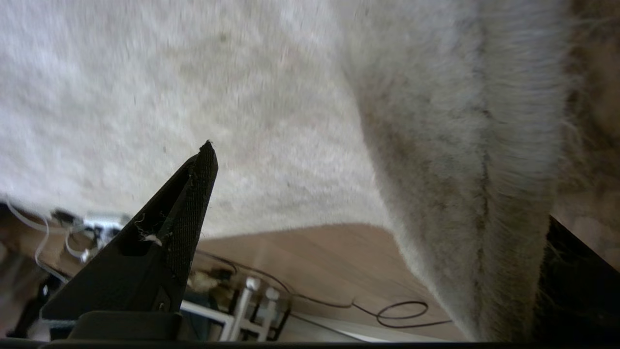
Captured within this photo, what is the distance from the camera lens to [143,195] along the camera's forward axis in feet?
2.001

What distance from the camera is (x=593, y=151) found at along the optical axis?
234 mm

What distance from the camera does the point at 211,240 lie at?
0.820 m

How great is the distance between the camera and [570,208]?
29.7cm

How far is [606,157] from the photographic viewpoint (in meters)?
0.235

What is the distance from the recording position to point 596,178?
0.839 ft

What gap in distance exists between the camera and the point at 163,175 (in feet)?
1.591

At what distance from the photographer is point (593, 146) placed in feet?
0.753

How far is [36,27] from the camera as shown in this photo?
266 mm
